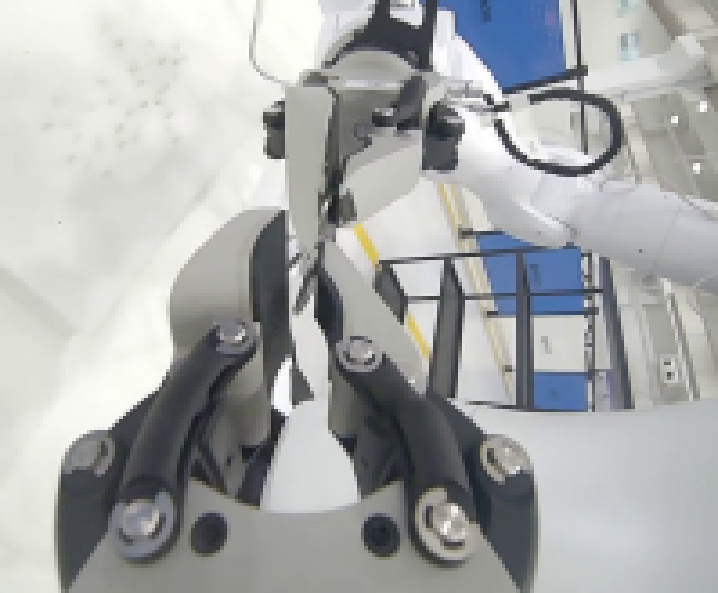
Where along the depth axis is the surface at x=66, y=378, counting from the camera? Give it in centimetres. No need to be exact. Estimated at 22cm.
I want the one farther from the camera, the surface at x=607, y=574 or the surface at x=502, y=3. The surface at x=502, y=3 is the more distant one.
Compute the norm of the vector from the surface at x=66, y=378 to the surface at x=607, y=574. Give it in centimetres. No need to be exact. 39cm
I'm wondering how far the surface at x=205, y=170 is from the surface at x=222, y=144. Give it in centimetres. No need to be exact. Just about 4cm.
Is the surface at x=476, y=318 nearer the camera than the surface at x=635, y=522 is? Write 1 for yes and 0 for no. 0
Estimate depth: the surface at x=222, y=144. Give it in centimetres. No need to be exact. 34cm.
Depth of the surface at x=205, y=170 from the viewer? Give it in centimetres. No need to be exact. I'd estimate 32cm.
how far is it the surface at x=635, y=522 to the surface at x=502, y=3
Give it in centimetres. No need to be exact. Approximately 304cm.
